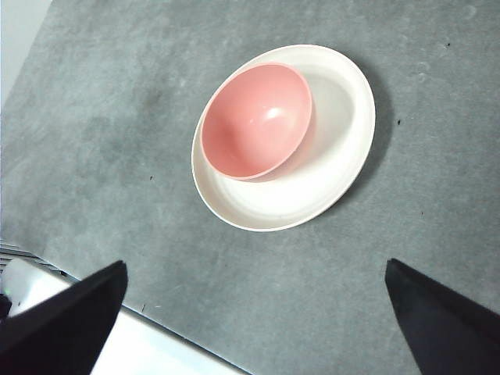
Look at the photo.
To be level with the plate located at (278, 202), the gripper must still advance 215 millimeters.
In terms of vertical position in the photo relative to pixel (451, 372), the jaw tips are further up.
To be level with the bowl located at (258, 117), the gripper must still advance 288 millimeters.
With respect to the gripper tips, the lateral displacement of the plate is 22 millimeters right.
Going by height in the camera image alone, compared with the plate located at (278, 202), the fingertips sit lower.
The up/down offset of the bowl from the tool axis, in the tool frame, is 2 millimeters up.
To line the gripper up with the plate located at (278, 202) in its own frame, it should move 22 millimeters right and 69 millimeters down.
